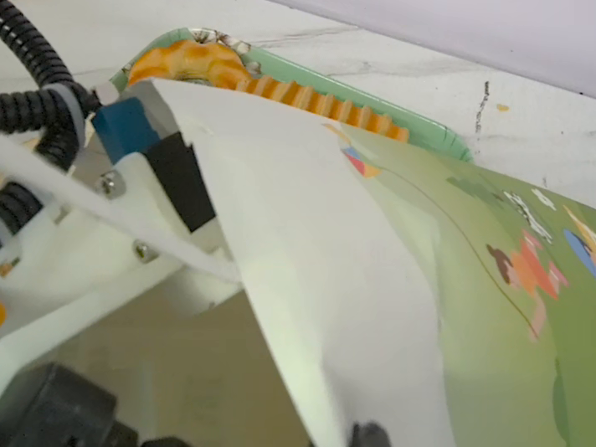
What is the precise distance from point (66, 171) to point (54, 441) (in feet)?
0.260

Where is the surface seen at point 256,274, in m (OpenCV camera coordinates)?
(-0.007, 0.008, 0.109)

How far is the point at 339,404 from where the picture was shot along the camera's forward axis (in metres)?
0.096

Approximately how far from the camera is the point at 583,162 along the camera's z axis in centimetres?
47.7

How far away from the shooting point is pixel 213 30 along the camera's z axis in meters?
0.525

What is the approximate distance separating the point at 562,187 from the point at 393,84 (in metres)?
0.175

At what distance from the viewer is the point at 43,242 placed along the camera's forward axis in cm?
14.6

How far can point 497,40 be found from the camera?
0.545m

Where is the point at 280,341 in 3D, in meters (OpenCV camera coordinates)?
(-0.003, 0.018, 0.101)

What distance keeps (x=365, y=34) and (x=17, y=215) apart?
18.67 inches

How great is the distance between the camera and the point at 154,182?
5.95 inches

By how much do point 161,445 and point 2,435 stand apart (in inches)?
1.09

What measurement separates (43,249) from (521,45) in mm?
519

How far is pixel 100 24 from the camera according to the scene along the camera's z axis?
21.45 inches

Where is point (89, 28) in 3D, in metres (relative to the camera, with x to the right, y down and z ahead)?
(-0.199, -0.179, 0.543)

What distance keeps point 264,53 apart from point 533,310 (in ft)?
1.267

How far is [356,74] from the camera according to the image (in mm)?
525

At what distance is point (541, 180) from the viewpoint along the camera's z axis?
464mm
